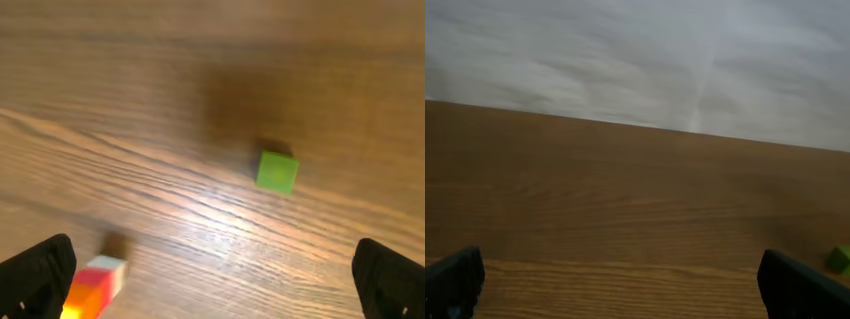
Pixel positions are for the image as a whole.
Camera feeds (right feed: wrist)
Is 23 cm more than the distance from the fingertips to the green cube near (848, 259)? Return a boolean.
False
